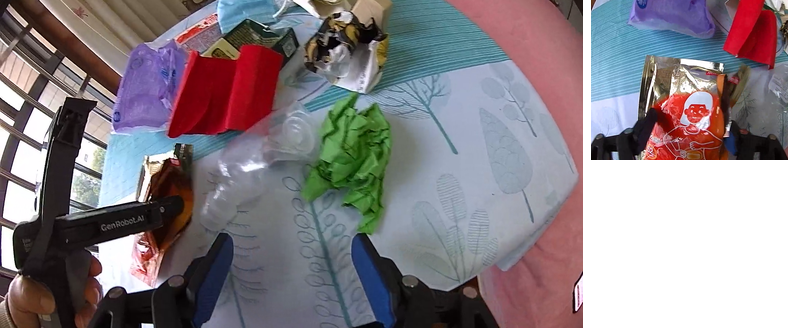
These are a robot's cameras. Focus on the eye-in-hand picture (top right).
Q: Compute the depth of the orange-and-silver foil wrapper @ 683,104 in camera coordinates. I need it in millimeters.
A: 90 mm
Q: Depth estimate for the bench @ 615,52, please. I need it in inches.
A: 4.5 in
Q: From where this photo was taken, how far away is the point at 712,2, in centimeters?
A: 13.7 cm
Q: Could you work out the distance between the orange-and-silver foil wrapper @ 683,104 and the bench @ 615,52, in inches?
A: 4.4 in
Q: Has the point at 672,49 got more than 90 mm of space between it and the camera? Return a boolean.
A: true
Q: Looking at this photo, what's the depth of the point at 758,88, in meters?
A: 0.121 m
